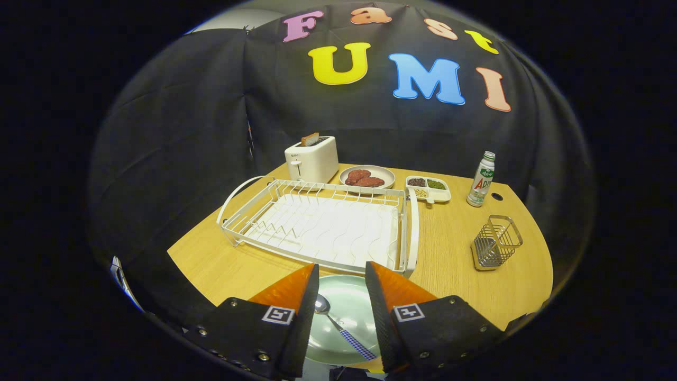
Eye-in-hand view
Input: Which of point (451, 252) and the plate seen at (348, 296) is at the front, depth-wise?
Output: The plate seen at (348, 296) is in front.
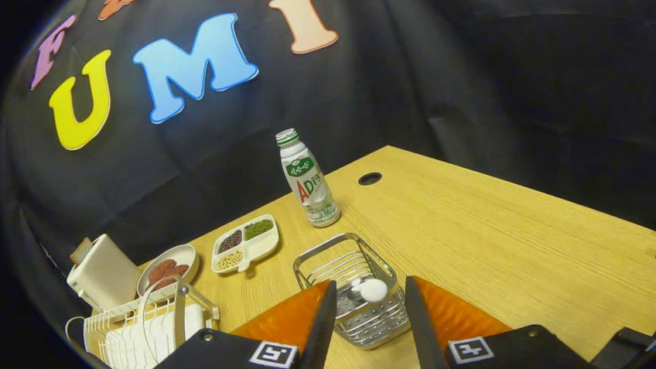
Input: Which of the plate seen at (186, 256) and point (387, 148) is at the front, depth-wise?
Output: The plate seen at (186, 256) is in front.
